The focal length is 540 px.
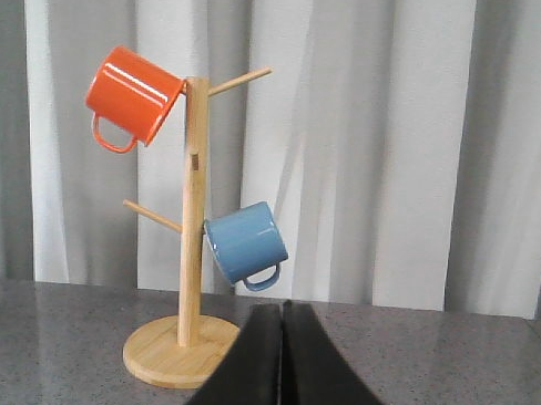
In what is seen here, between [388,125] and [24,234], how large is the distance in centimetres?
50.4

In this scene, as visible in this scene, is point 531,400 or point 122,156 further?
point 122,156

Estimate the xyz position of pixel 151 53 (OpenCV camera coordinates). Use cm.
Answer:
(-14.3, -17.9, 66.5)

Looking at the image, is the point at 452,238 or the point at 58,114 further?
the point at 452,238

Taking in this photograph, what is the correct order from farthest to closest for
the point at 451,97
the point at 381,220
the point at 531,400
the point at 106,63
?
the point at 381,220 > the point at 451,97 > the point at 531,400 > the point at 106,63

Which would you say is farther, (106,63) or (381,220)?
(381,220)

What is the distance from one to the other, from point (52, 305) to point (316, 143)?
378mm

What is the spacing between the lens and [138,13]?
0.661 m

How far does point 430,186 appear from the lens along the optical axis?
67.5 cm

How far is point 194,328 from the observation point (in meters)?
0.578

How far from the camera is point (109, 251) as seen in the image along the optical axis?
0.752 meters

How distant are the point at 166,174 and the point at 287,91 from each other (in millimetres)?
184

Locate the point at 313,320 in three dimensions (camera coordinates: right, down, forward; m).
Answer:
(0.008, 0.023, 0.104)

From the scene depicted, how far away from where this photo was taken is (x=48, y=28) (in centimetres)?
63.9

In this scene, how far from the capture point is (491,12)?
2.109ft

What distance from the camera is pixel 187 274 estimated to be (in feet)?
1.832

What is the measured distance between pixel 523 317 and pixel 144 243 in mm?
516

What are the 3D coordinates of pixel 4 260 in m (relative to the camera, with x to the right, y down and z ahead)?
(-0.364, 0.080, 0.760)

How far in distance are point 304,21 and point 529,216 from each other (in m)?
0.365

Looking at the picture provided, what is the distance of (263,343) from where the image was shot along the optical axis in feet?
0.304

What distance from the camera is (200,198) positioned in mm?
543

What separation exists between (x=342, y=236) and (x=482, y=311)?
216 millimetres

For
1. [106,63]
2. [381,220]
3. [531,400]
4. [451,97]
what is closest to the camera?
[106,63]
